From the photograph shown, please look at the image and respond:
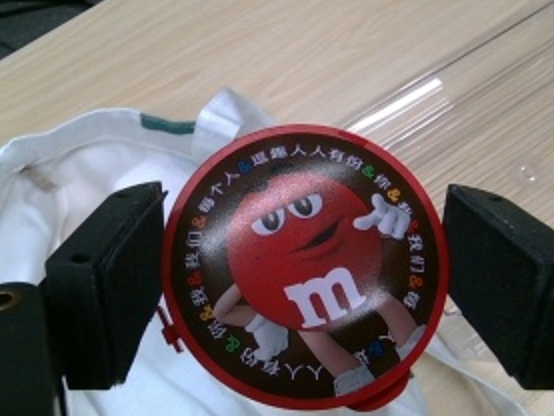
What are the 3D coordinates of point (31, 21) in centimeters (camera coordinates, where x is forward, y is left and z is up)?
(121.7, 69.2, 52.6)

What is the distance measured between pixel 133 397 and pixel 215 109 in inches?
7.57

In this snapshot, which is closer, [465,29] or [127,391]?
[127,391]

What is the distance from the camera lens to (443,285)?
0.09m

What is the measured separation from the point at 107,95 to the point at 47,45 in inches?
3.08

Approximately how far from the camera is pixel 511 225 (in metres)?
0.08

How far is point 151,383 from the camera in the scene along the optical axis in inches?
11.09

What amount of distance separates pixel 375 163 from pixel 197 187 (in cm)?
3.8

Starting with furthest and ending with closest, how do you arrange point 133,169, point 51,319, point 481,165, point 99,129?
point 481,165 > point 133,169 > point 99,129 > point 51,319

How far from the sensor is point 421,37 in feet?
1.17

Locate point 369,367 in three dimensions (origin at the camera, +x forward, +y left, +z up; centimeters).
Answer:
(8.5, -1.8, -3.2)

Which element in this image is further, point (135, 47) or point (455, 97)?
point (135, 47)

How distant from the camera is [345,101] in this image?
342mm

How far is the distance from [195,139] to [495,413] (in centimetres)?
25.1

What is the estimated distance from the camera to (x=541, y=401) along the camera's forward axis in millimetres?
272

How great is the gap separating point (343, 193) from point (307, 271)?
0.02m

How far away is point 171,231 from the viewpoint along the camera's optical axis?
9.3cm

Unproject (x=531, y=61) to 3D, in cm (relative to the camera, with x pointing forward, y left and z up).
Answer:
(34.5, -20.2, 11.7)

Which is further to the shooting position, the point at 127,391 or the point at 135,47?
the point at 135,47

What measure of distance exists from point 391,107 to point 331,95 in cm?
4.8

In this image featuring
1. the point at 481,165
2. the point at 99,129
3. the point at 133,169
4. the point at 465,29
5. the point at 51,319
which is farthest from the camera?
the point at 465,29

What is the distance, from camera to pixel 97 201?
30.4cm

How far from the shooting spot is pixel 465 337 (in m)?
0.28
